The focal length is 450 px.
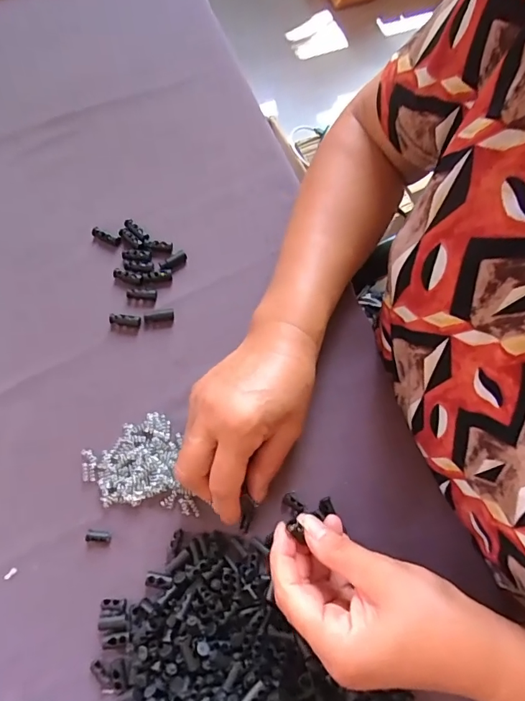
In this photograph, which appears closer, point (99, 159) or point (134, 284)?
point (134, 284)

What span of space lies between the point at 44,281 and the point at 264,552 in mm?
284

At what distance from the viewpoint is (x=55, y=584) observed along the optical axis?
0.309 meters

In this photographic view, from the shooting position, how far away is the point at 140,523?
32.2 centimetres

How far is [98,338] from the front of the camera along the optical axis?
0.371 m

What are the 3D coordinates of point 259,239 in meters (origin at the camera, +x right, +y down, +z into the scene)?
(-0.003, -0.101, 0.408)

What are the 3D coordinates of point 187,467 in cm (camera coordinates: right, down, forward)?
(-4.9, 7.6, 28.9)

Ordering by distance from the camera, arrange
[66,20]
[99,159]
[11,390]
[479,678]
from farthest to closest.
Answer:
[66,20] > [99,159] > [11,390] > [479,678]

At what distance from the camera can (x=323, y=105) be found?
1.613 metres

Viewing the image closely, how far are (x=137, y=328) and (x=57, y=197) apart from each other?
158mm

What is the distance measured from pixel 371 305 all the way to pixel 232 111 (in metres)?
0.249

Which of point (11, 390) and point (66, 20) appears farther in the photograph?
point (66, 20)

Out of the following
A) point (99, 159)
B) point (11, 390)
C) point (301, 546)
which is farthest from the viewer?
point (99, 159)

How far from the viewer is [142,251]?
389 mm

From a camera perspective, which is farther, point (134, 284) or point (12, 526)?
point (134, 284)

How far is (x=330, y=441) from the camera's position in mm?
345

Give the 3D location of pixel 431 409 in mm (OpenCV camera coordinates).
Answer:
(116, 40, 305)

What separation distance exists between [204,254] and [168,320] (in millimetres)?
70

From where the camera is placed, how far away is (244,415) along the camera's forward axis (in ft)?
0.911

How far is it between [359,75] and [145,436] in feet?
5.101

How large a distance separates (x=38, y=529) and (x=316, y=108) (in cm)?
167.1

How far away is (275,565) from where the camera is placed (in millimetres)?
271

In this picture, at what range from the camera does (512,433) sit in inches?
9.62
